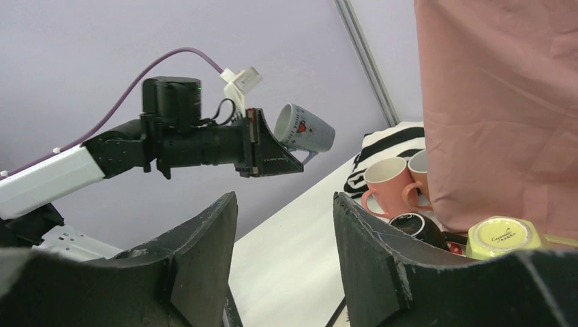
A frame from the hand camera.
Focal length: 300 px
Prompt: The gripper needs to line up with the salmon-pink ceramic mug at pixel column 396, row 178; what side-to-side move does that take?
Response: Right 18.8 cm.

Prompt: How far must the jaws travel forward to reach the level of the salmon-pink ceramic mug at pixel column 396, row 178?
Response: 21.9 cm.

